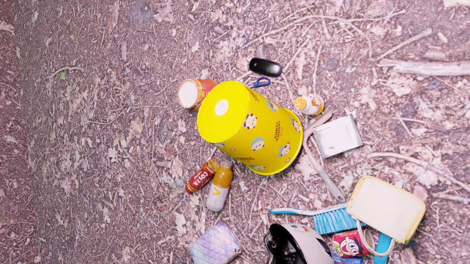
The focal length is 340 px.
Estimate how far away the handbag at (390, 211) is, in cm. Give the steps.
Edges: (348, 201), (413, 234)
Actual size: about 18.5 cm
Apparent size = sqrt((413 - 348)^2 + (234 - 201)^2) = 73 px
Distance = focal length * actual size / apparent size = 340 * 18.5 / 73 = 86.2 cm
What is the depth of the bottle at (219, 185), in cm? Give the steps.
Edges: (228, 160), (212, 210)
Actual size: about 19.1 cm
Apparent size = sqrt((228 - 212)^2 + (210 - 160)^2) = 52 px
Distance = focal length * actual size / apparent size = 340 * 19.1 / 52 = 124.9 cm
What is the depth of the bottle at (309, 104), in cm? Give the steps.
Edges: (294, 104), (324, 104)
Actual size: about 8.9 cm
Apparent size = 324 - 294 = 30 px
Distance = focal length * actual size / apparent size = 340 * 8.9 / 30 = 100.9 cm
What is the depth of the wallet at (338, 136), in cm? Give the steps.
Edges: (317, 144), (357, 129)
Actual size: about 12.4 cm
Apparent size = sqrt((357 - 317)^2 + (144 - 129)^2) = 43 px
Distance = focal length * actual size / apparent size = 340 * 12.4 / 43 = 98.0 cm
